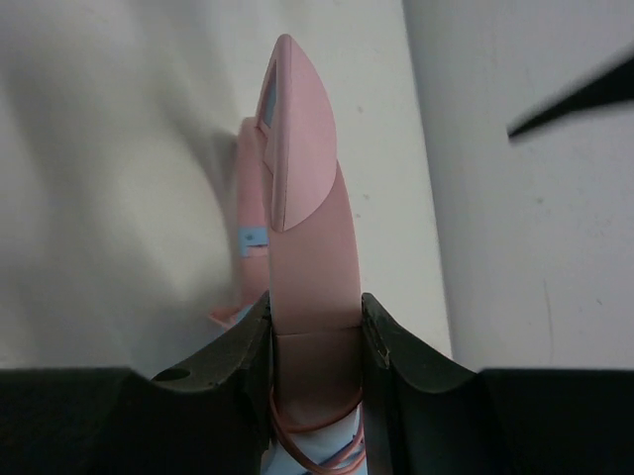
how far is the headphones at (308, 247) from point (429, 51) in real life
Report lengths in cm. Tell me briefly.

About 54.8cm, straight-line.

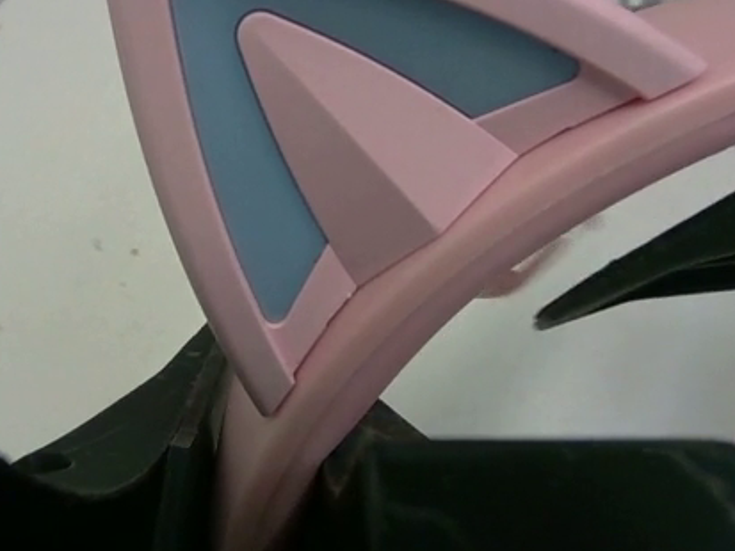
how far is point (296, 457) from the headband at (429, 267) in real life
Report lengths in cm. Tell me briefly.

About 2.4cm, straight-line.

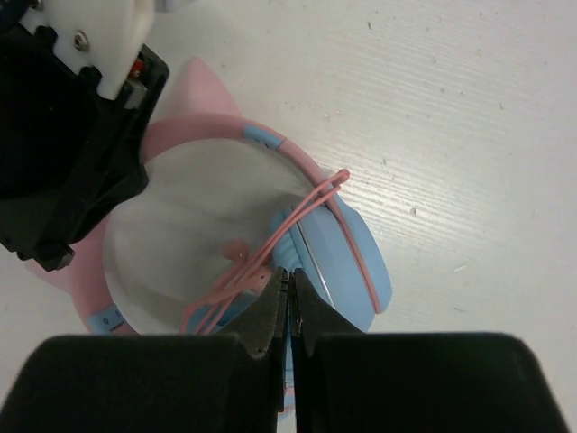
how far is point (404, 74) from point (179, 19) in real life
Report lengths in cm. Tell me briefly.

About 15.5cm, straight-line.

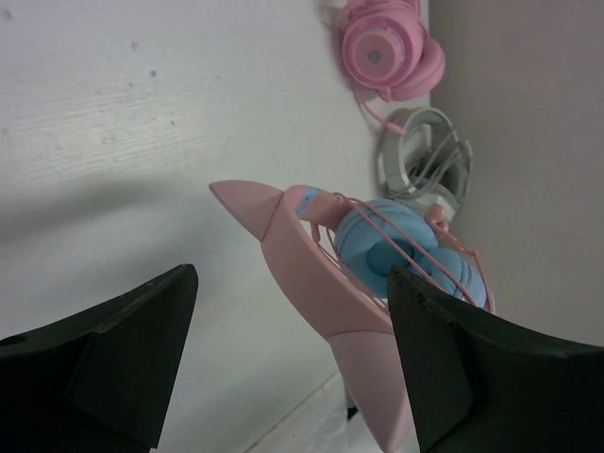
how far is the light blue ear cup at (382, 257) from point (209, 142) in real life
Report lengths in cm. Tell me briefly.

About 23.7cm, straight-line.

